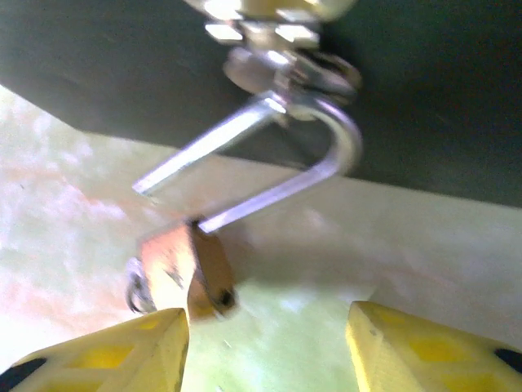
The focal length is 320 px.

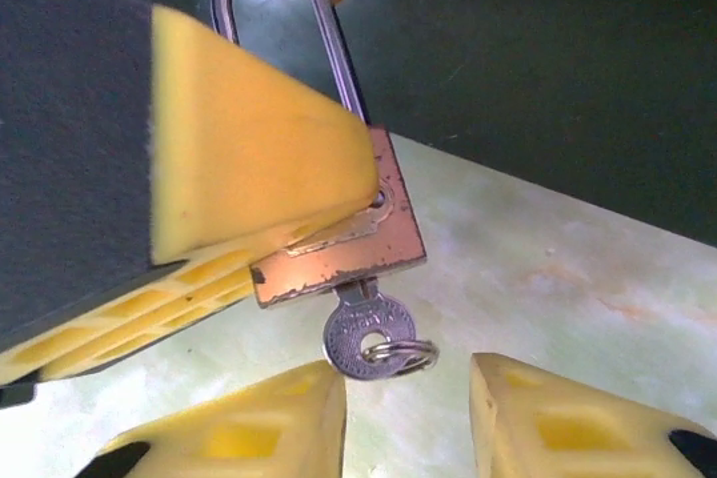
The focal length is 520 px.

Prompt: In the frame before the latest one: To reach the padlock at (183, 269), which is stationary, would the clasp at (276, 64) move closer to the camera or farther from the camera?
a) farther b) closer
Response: a

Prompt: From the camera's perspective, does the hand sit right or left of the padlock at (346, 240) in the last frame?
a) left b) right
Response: b

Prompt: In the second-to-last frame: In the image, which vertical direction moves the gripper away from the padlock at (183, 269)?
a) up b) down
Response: b

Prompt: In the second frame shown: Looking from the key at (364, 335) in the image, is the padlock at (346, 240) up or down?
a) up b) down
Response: a

